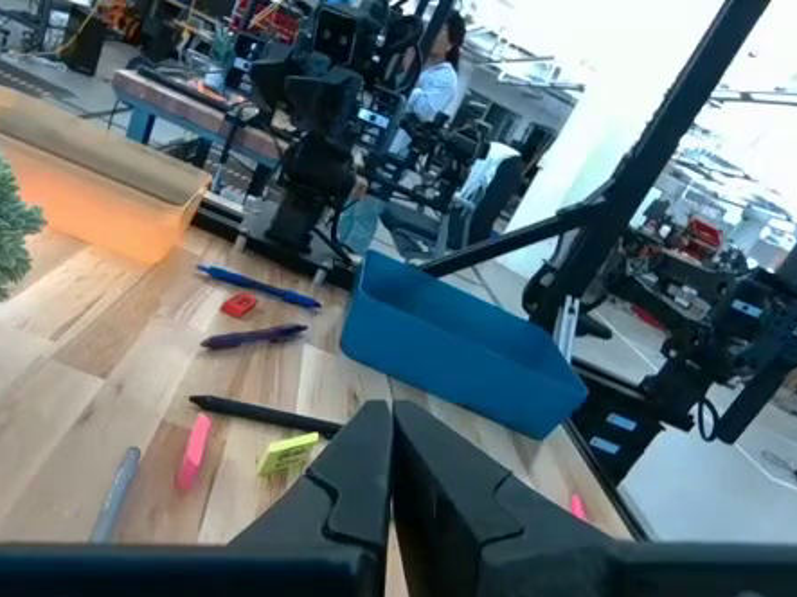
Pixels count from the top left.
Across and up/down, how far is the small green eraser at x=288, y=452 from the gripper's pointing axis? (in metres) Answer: In the gripper's frame, pointing the fingers straight at the small green eraser at x=288, y=452 calls for a shift of 0.049 metres to the left and 0.152 metres down.
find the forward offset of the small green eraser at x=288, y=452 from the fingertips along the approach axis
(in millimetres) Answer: Moving straight along its axis, the tool tip reaches the level of the small green eraser at x=288, y=452 after 237 millimetres.
